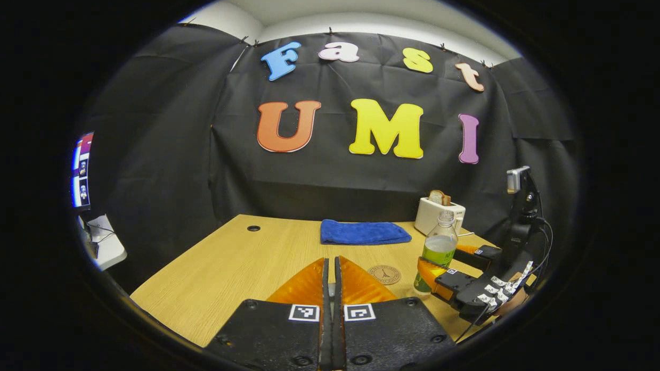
How far off is the folded blue cloth from whoever took this picture (centimeters)? A rough figure will do. Answer in JSON.
=> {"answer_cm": 59}
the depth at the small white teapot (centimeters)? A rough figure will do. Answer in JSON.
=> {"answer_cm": null}
